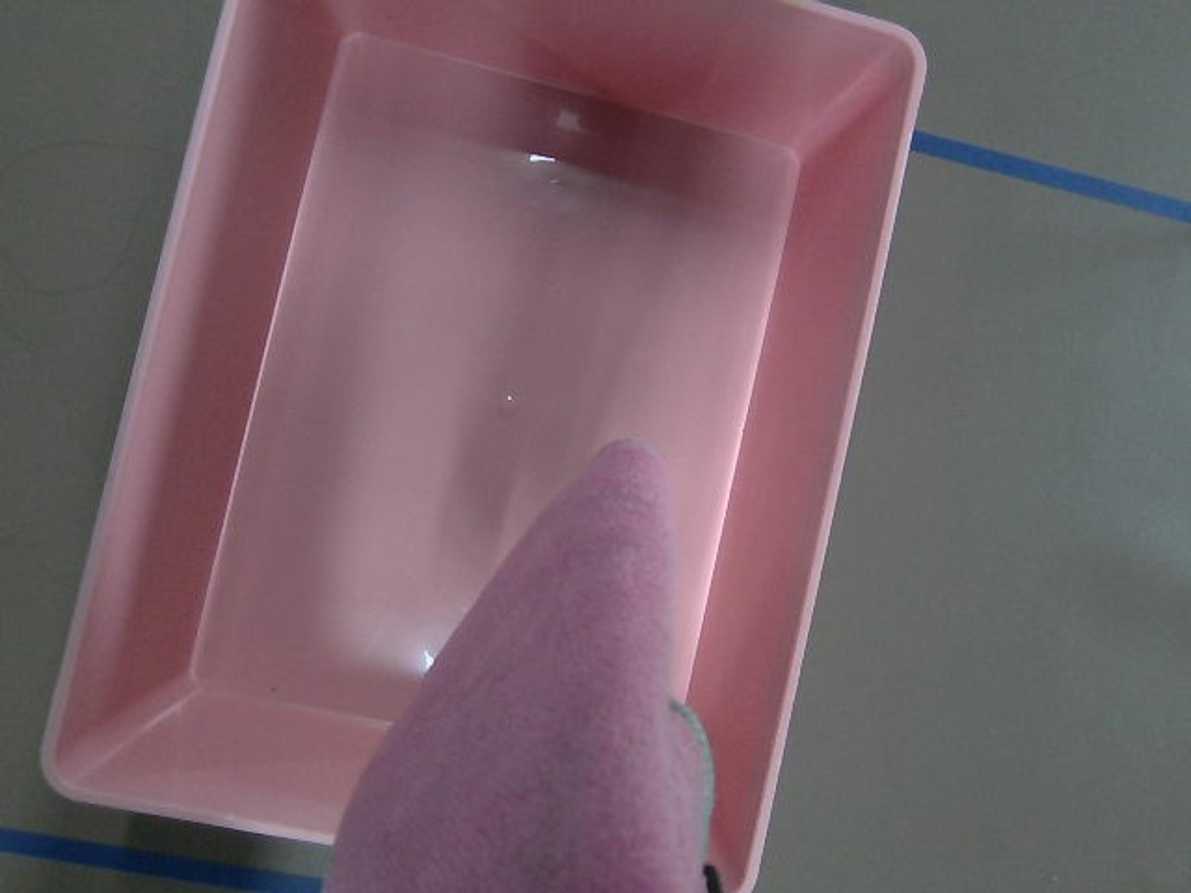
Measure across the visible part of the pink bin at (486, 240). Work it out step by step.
True size ≈ 24.5 cm
Edge pixels: (143, 338), (837, 483)
Size in the image = √((837 − 143)² + (483 − 338)²) = 709 px
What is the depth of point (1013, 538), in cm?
42.5
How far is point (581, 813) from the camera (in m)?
0.148
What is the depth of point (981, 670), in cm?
42.2
